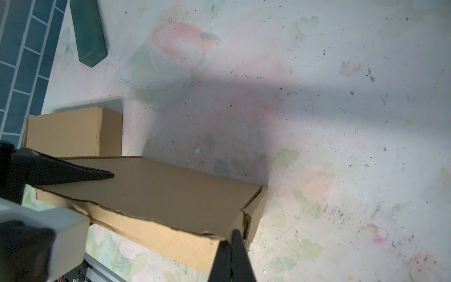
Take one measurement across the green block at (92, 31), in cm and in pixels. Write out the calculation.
True size ≈ 7.1 cm
Opposite edges: (75, 34), (102, 30)
Size in pixels = √((102 − 75)² + (34 − 30)²) = 27 px
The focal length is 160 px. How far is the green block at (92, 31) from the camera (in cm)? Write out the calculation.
Depth = focal length × true size ÷ size in pixels = 160 × 7.1 ÷ 27 = 42.1 cm
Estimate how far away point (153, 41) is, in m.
0.38
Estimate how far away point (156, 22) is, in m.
0.38
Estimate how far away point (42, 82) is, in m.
0.53
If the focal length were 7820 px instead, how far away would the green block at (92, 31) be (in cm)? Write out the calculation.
Depth = focal length × true size ÷ size in pixels = 7820 × 7.1 ÷ 27 = 2056.4 cm
